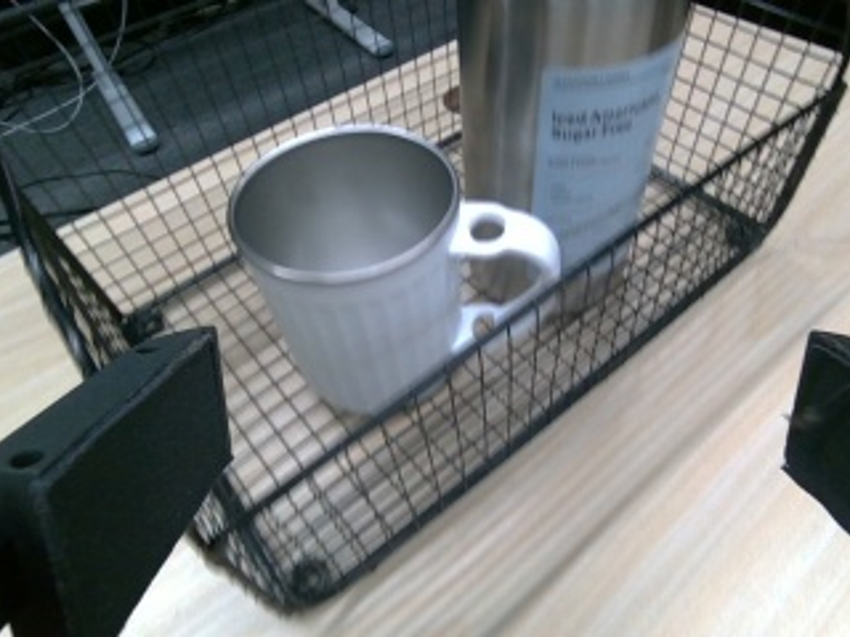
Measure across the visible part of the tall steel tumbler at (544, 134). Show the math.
Actual size: about 7.8 cm
Edge pixels: (463, 134), (657, 134)
Size in pixels = 657 - 463 = 194 px
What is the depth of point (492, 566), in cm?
23.2
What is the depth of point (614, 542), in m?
0.234
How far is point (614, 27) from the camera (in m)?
0.186
